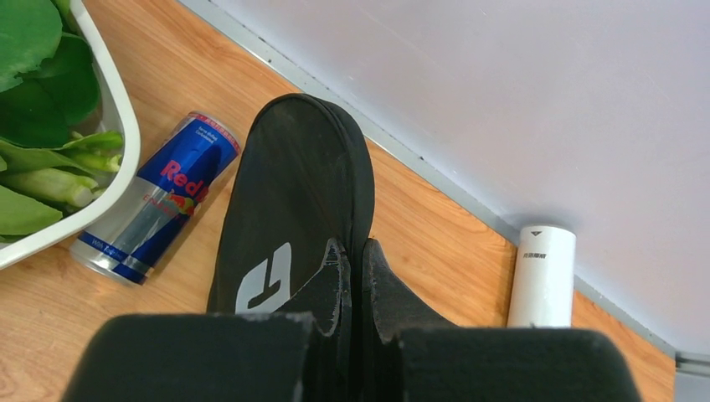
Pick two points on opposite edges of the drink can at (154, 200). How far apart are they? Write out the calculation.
Physical span ≈ 13.4 cm
Edge pixels: (101, 272), (215, 119)
Span in the image = sqrt((215 - 101)^2 + (272 - 119)^2) = 191 px
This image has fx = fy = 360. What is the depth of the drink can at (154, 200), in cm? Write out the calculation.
Depth = focal length * physical span / span in the image = 360 * 13.4 / 191 = 25.3 cm
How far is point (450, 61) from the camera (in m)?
0.32
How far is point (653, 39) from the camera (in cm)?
23.6
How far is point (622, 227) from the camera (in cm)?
41.1
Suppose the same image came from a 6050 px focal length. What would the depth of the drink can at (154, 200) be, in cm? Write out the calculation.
Depth = focal length * physical span / span in the image = 6050 * 13.4 / 191 = 424.5 cm
